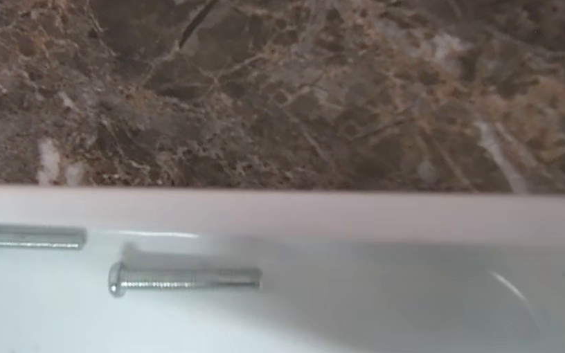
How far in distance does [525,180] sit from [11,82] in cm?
15.0

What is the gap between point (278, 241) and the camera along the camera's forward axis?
0.133 metres

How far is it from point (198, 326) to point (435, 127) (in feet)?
0.270

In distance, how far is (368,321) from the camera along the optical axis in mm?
133

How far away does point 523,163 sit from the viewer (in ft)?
0.437

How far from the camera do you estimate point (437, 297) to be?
13.2 cm

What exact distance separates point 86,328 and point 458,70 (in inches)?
4.92

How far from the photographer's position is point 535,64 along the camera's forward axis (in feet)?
0.433

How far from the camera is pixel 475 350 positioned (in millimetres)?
133

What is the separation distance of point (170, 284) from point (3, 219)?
5.7cm

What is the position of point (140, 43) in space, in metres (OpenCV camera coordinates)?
(-0.043, -0.037, 0.134)

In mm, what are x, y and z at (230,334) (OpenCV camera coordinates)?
(-16, 41, 134)

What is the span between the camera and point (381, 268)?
5.22 inches

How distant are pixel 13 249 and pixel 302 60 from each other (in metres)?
0.103

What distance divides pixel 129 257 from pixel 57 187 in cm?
3.1

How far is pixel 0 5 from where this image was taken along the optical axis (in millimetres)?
135

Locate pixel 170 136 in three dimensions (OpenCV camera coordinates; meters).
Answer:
(-0.034, -0.011, 0.135)

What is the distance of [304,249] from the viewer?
0.133 meters
